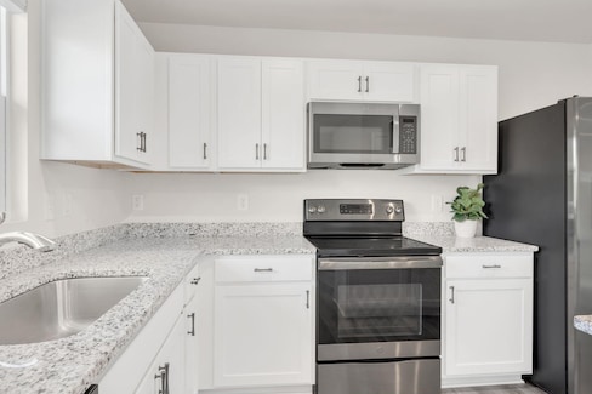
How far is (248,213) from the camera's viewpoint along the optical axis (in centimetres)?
281

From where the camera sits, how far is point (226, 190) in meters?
2.79

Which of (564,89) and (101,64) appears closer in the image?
(101,64)

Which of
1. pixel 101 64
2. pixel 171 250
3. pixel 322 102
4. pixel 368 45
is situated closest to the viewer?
pixel 101 64

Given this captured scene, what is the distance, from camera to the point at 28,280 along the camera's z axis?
1.36 m

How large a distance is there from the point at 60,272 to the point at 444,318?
206 centimetres

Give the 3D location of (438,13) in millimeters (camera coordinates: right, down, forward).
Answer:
(963, -1238, 2603)

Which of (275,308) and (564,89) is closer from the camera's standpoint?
(275,308)

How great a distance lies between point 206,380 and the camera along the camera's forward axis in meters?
2.17

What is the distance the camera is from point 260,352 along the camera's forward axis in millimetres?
2212

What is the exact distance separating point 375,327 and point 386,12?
6.69 feet

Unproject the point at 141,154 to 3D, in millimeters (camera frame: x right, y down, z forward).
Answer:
(-853, -233, 2098)

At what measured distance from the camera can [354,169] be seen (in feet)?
9.28

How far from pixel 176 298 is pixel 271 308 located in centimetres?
80

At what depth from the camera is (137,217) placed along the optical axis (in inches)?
108

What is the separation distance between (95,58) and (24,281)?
3.18ft

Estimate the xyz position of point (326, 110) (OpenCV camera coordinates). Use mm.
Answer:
(198, -554, 2468)

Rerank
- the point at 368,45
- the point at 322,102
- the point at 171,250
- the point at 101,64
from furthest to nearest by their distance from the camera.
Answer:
1. the point at 368,45
2. the point at 322,102
3. the point at 171,250
4. the point at 101,64

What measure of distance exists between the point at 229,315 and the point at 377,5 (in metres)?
2.14

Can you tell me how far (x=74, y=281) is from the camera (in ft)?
4.81

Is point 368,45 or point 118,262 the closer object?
point 118,262

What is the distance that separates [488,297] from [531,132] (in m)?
1.07

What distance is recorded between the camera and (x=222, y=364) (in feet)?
7.19
